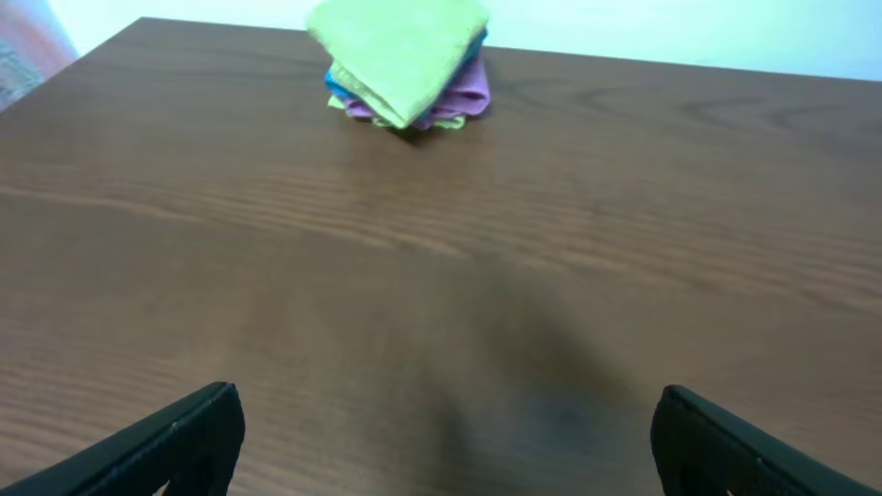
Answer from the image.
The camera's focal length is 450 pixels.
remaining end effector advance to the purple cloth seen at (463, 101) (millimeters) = 391
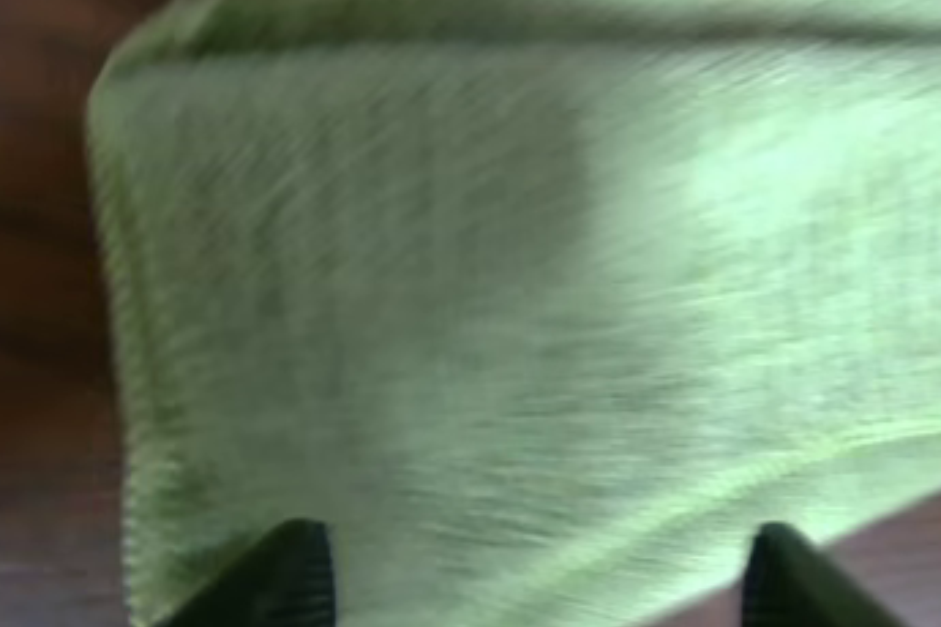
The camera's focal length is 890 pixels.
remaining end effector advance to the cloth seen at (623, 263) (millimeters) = 77
